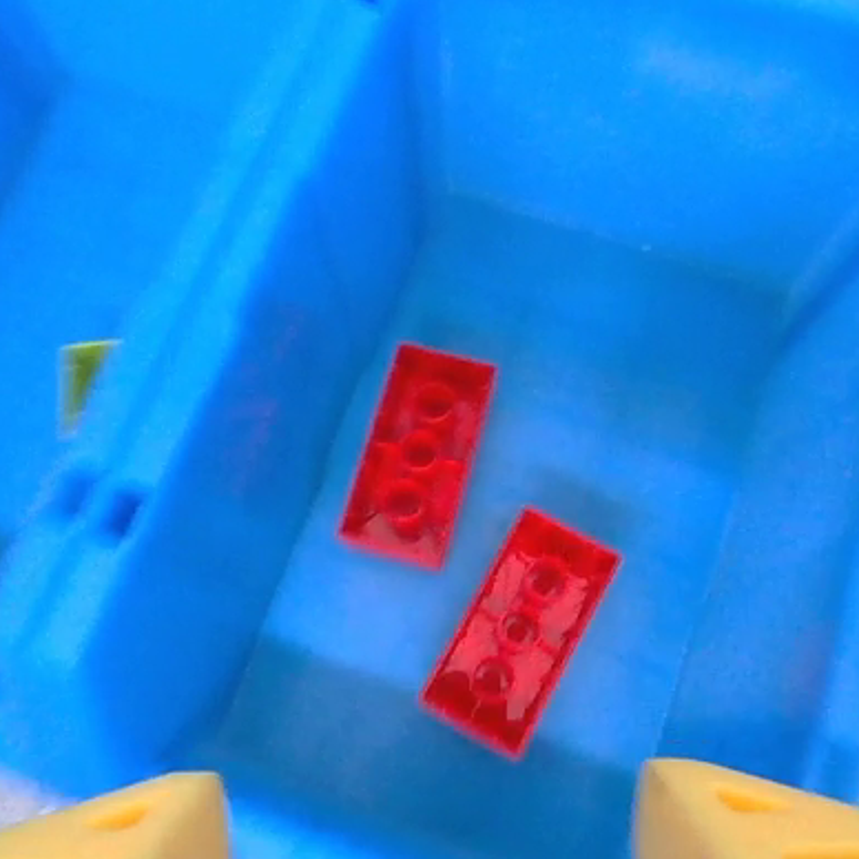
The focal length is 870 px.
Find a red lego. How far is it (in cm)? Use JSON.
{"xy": [494, 678], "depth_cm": 24.3}
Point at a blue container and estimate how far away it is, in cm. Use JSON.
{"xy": [687, 189], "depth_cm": 26.2}
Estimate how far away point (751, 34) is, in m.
0.205
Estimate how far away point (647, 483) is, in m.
0.278
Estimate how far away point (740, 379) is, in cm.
28.6
